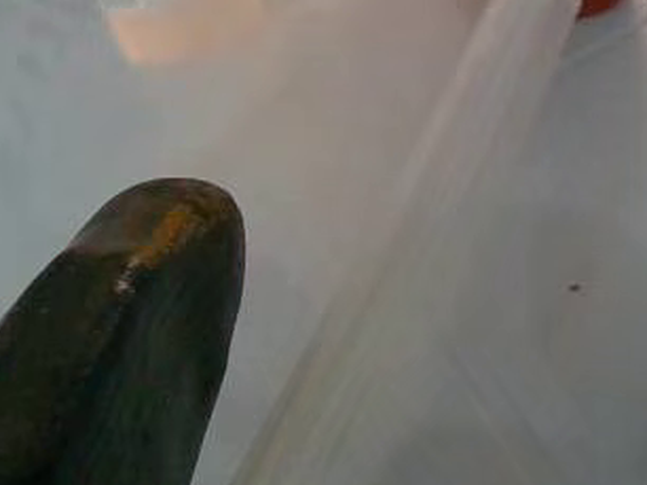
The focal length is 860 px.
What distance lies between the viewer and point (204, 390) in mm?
92

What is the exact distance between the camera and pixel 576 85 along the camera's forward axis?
20.9 cm

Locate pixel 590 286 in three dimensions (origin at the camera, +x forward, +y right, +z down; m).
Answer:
(0.155, 0.050, 0.009)

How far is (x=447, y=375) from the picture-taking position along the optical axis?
0.492 ft

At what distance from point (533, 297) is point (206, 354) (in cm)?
8.3

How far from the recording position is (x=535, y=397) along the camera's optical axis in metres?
0.14

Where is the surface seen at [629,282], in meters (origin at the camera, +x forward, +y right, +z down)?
(0.153, 0.057, 0.008)

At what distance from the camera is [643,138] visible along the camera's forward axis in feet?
0.61

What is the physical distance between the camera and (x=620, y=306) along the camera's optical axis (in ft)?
0.49

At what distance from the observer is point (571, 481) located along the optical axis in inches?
5.06

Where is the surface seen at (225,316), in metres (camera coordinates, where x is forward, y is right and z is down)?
(0.098, -0.011, 0.008)

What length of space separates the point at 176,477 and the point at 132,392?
0.02 metres

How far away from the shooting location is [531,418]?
13.9cm

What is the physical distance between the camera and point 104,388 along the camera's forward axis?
0.224ft
